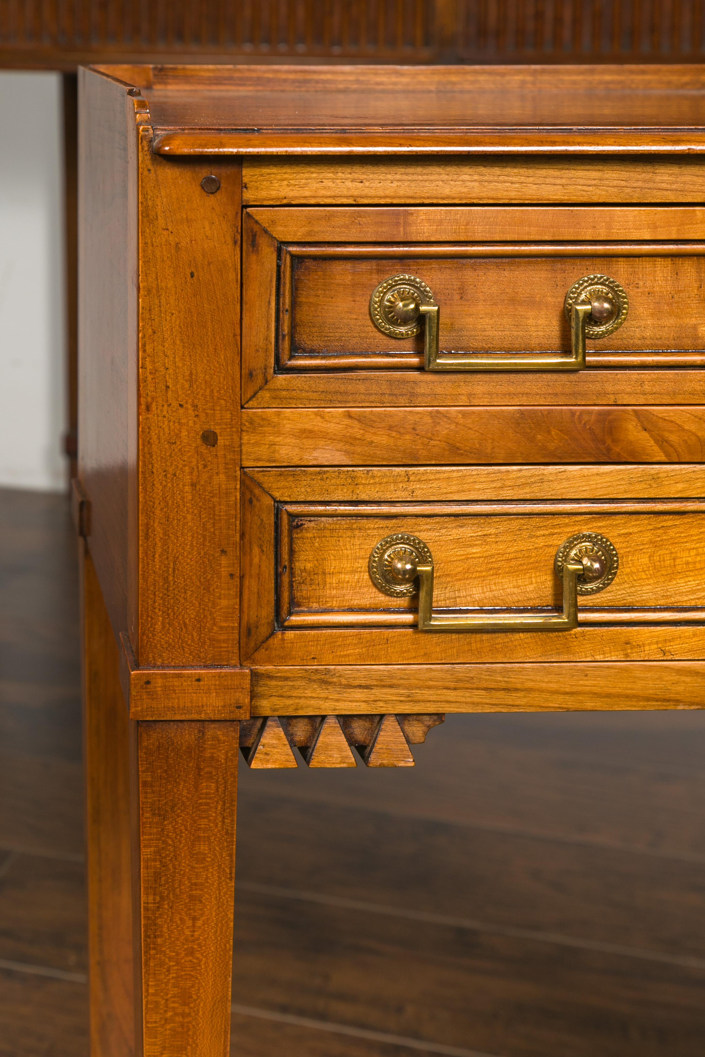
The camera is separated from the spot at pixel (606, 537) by 43.6 in.
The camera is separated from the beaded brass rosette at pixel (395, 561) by 43.0 in.
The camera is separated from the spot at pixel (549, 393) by 42.6 in.
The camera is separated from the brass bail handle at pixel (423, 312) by 41.8 in.
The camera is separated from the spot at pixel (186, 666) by 42.6 in.
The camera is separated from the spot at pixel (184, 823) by 43.5 in.
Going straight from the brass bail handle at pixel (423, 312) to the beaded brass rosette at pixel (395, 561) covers 5.6 in.
